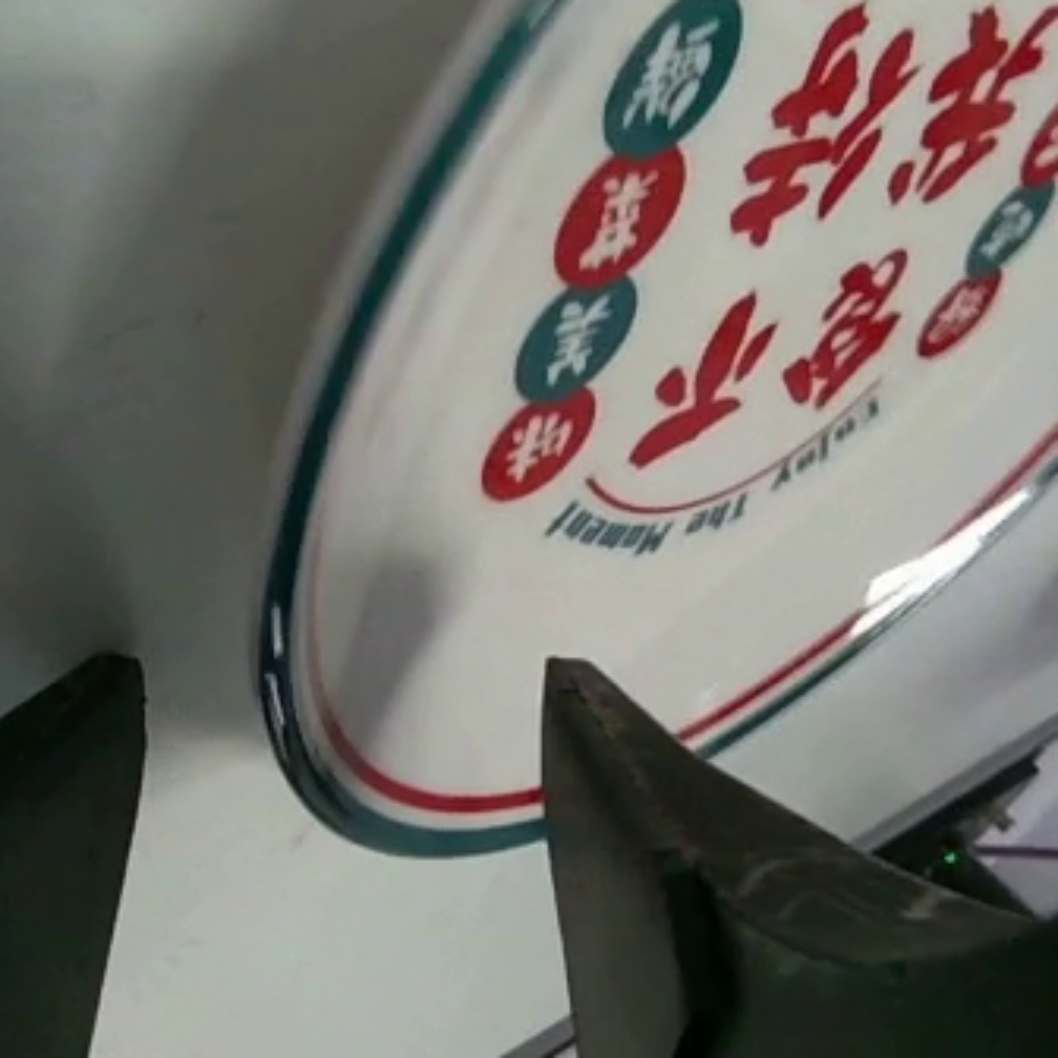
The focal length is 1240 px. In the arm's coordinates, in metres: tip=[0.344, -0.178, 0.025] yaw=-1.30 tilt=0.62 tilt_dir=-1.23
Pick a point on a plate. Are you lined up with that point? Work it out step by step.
Plate: pixel (861, 136)
Spot straight below the gripper: (309, 652)
Offset right in the picture ≈ 0.081 m
Offset up in the picture ≈ 0.044 m
Picture right, in the arm's axes = (cos(yaw), sin(yaw)) = (cos(-1.30), sin(-1.30)) = (0.267, -0.964)
Picture up, in the arm's axes = (-sin(yaw), cos(yaw)) = (0.964, 0.267)
Move = offset right × picture right + offset up × picture up = 0.081 × (0.267, -0.964) + 0.044 × (0.964, 0.267) = (0.064, -0.066) m
Goal = tip + move = (0.344, -0.178) + (0.064, -0.066) = (0.408, -0.244) m
Distance to move = √(0.064² + (-0.066)²) = 0.092 m
Lined up (within 0.02 m)? 0.092 ≥ 0.02, so no
